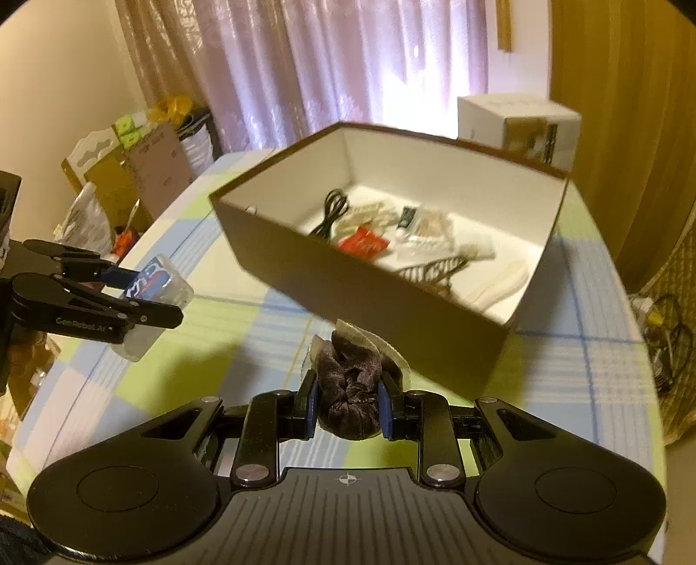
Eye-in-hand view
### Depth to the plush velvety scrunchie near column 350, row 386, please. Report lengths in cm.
12.2 centimetres.

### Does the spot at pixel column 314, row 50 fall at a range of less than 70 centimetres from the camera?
No.

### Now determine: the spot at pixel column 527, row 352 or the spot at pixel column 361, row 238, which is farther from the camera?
The spot at pixel column 361, row 238.

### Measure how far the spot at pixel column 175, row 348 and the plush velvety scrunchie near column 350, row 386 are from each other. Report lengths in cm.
31.3 centimetres.

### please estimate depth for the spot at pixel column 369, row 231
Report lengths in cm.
40.5 centimetres.

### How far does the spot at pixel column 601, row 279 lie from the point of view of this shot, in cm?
32.3 centimetres.

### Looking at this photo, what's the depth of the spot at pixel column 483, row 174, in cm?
36.0 centimetres.

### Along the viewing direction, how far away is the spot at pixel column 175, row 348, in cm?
35.3 centimetres.

